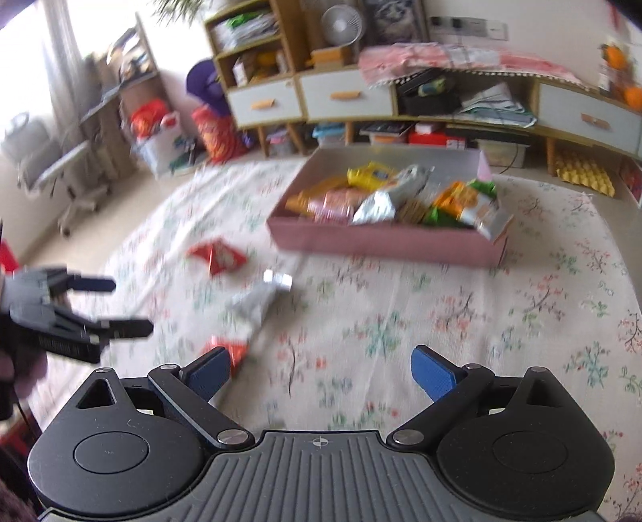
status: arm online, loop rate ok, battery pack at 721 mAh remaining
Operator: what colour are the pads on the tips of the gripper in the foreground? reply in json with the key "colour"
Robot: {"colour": "blue"}
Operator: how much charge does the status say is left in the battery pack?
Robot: 721 mAh
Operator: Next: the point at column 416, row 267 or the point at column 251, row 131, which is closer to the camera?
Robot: point at column 416, row 267
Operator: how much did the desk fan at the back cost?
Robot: i can't tell what the fan cost from a photo.
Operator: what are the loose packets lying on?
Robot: they're on a white cloth with a floral and leafy print.
